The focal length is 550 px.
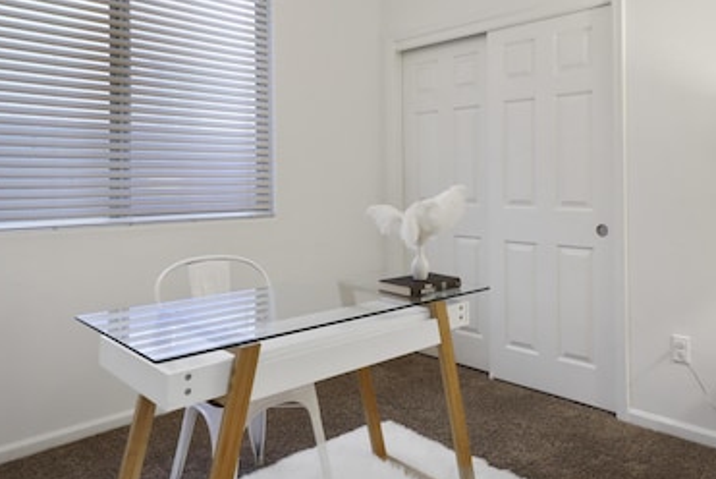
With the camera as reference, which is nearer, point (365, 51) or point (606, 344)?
point (606, 344)

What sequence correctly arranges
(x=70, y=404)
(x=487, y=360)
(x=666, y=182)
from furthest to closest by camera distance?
(x=487, y=360) > (x=70, y=404) > (x=666, y=182)

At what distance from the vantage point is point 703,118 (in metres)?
2.12

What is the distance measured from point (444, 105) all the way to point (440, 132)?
0.55ft

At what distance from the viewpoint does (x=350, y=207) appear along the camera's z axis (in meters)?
3.57

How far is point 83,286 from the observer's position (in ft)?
8.79

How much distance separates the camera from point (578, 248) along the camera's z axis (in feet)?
8.84

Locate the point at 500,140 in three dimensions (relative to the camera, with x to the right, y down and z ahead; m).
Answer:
(0.80, -0.56, 2.97)

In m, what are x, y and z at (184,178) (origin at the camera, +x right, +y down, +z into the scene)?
(-0.86, -0.32, 2.96)

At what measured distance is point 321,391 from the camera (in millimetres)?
3089

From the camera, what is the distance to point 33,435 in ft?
8.61

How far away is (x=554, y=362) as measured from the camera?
2.85 metres

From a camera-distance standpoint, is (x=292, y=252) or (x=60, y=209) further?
(x=292, y=252)

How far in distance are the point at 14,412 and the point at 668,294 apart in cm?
279

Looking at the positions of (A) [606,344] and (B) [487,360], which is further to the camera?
(B) [487,360]

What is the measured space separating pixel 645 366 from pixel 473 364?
112 centimetres

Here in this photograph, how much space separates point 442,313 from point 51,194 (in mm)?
1790

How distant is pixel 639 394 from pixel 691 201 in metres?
0.92

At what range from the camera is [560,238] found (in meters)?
2.76

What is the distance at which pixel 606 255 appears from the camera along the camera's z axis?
2571mm

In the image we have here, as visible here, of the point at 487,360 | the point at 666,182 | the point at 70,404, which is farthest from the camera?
the point at 487,360

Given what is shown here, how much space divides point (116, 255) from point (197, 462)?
998 mm

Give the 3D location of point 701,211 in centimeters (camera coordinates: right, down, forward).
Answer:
(146, -12, 217)
